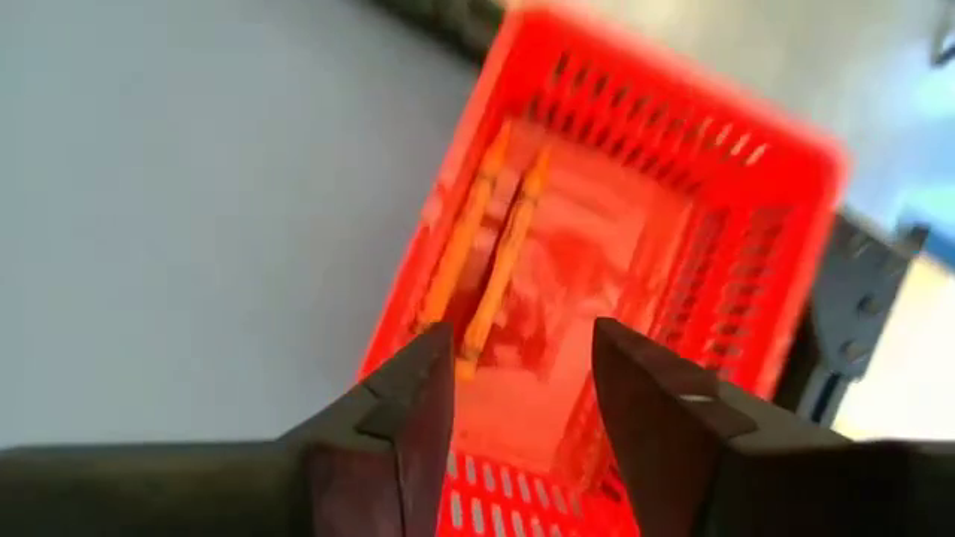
How far back from the lens is the red tray near (678, 233)?
Answer:
About 7.7 inches from the camera.
Sighting down the gripper, is the red tray near (678, 233) within 2 inches of that line? (Y/N)
Answer:
N
